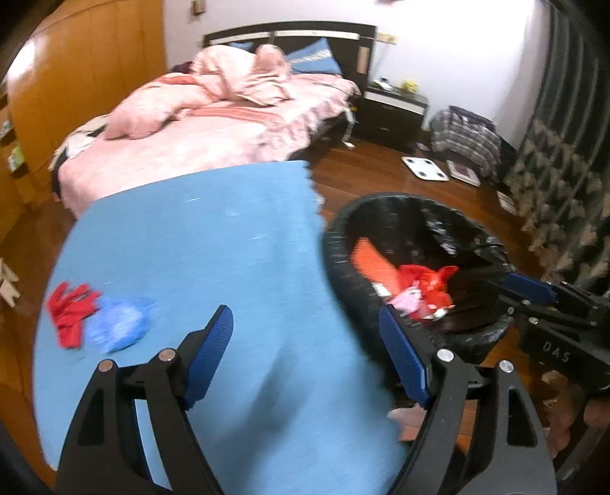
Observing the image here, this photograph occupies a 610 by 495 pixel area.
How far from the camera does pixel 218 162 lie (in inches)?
25.85

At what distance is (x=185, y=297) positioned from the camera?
277 millimetres

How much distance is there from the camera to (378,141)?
1.68m

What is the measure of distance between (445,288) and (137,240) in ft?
1.92

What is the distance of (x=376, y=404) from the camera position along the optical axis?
7.94 inches

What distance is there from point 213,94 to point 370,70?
1.38 metres

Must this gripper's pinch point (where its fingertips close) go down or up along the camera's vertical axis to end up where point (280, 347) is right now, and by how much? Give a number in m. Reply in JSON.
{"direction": "down", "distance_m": 0.074}

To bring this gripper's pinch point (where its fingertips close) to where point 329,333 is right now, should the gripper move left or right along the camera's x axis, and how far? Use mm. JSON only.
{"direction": "right", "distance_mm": 27}

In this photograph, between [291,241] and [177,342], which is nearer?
[177,342]

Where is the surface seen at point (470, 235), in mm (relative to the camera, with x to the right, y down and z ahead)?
(331, -30, 387)

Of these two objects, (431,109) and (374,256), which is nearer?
(374,256)

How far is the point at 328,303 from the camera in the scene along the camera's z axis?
283 millimetres

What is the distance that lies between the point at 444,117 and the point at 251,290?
190.8 cm

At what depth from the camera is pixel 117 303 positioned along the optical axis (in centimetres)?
22.5

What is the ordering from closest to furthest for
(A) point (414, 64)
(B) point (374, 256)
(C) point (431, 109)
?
(B) point (374, 256), (A) point (414, 64), (C) point (431, 109)

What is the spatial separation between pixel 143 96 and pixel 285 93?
0.71 meters

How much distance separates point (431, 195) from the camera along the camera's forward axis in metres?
1.30

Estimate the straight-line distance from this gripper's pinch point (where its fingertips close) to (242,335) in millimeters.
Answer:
155

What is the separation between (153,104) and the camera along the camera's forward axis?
0.69m

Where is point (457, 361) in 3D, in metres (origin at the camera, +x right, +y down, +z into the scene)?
(0.054, 0.040, 0.064)

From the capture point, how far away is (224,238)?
1.128 feet

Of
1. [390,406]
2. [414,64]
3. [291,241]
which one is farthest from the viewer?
[414,64]

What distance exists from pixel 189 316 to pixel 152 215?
0.24 metres

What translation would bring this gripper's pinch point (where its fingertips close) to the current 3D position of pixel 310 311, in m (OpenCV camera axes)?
(0.005, 0.039, 0.145)

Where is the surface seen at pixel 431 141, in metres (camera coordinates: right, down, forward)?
(1.082, -0.947, 1.665)

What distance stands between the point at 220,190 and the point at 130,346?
318 millimetres

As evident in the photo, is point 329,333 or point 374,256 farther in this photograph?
point 374,256
